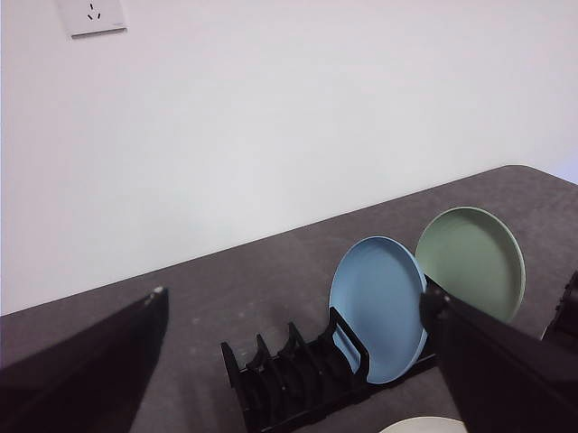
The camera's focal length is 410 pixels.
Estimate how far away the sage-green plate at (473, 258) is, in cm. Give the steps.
Real size ≈ 17.7 cm
Edge pixels: (425, 229), (525, 283)
Apparent size = √((525 − 425)² + (283 − 229)²) = 114 px
Depth = focal length × real size ÷ apparent size = 410 × 17.7 ÷ 114 = 63.7 cm
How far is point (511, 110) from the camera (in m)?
1.071
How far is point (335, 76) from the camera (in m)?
0.849
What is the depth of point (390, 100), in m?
0.924
